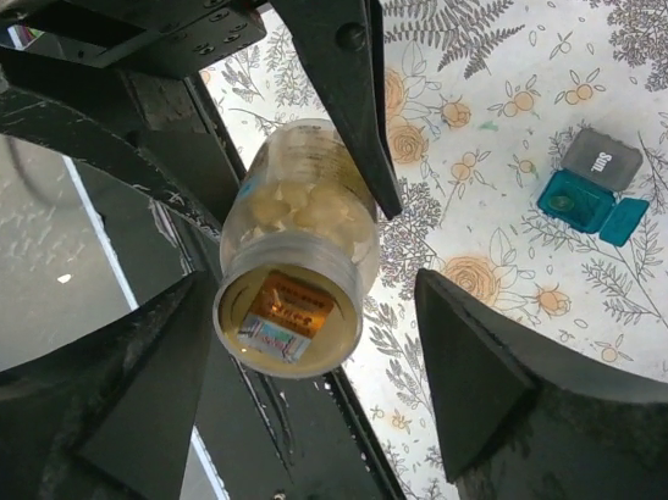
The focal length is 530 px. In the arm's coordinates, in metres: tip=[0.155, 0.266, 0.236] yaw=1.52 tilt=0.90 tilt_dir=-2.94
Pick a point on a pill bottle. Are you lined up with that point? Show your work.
Pill bottle: at (298, 232)
Where the gripper would land if lowered vertically: (313, 278)
Gap right in the picture ≈ -0.002 m
Gap up in the picture ≈ 0.014 m
Picture right, in the arm's axes = (cos(yaw), sin(yaw)) = (cos(1.52), sin(1.52)) = (0.051, 0.999)
Picture up, in the arm's axes = (-sin(yaw), cos(yaw)) = (-0.999, 0.051)
Move = gap right × picture right + gap up × picture up = -0.002 × (0.051, 0.999) + 0.014 × (-0.999, 0.051) = (-0.014, -0.001) m
Goal = tip + move = (0.155, 0.266) + (-0.014, -0.001) = (0.141, 0.265) m
Length of the move = √((-0.014)² + (-0.001)²) = 0.014 m
Lined up (within 0.02 m)? 0.014 < 0.02, so yes
